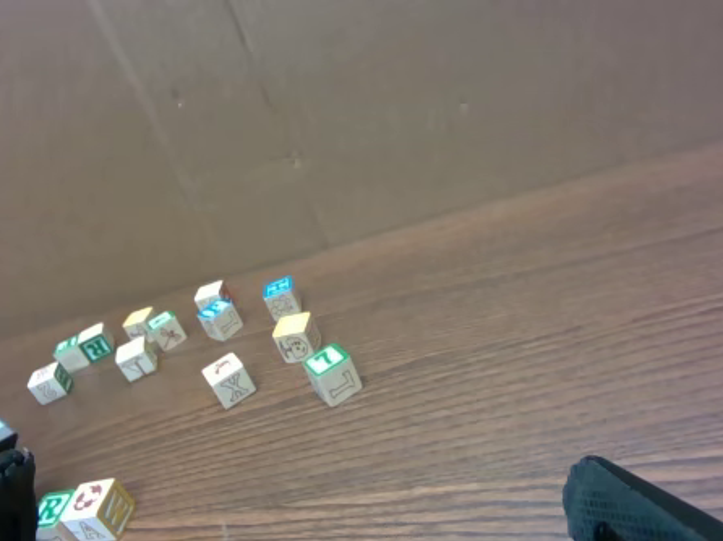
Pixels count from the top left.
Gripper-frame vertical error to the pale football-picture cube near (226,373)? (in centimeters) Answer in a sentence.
The TCP, moving up or down in gripper coordinates to center on the pale football-picture cube near (226,373), needs to go 17.1 cm down.
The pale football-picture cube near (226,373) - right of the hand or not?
No.
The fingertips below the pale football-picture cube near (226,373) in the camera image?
Yes.
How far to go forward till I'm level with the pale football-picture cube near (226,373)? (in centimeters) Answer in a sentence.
The forward offset of the pale football-picture cube near (226,373) from the gripper's fingertips along the tool axis is 29.2 cm.
